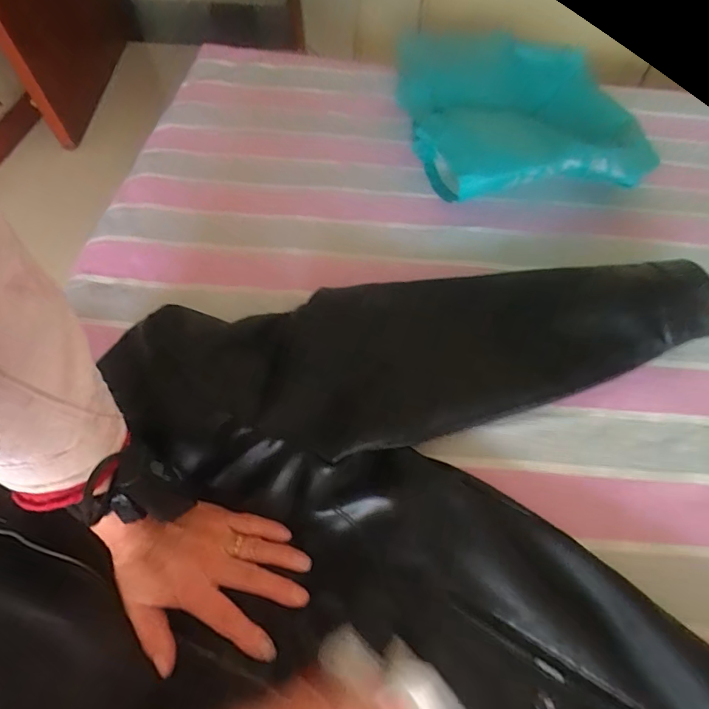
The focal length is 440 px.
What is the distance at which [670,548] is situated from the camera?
38.3 centimetres

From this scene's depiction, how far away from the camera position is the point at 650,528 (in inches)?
15.44

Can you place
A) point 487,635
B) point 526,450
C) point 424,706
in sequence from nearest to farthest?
point 424,706 → point 487,635 → point 526,450

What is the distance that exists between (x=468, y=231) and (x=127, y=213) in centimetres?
45.4

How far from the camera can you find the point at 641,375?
18.02 inches

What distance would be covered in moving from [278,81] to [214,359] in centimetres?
60.6

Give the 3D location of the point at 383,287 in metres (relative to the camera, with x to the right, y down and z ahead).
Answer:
(0.033, -0.074, 0.486)

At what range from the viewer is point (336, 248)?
567mm

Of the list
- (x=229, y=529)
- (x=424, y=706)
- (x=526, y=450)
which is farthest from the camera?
(x=526, y=450)

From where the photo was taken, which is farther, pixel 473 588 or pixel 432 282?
pixel 432 282

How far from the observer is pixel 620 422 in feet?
1.443

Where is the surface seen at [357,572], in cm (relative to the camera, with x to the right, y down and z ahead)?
(0.2, 17.8, 35.6)

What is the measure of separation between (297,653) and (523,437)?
0.887ft

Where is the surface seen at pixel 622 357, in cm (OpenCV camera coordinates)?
(26.2, 0.3, 42.7)

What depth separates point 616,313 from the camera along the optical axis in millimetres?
458

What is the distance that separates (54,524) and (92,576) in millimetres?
53

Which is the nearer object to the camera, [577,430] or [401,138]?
[577,430]

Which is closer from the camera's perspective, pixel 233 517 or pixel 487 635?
pixel 487 635

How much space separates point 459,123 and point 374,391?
44.2 centimetres

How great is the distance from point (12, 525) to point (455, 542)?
0.353m

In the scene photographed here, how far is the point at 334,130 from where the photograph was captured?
70.0 cm

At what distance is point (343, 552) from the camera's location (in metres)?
0.362

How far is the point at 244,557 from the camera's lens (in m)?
0.362
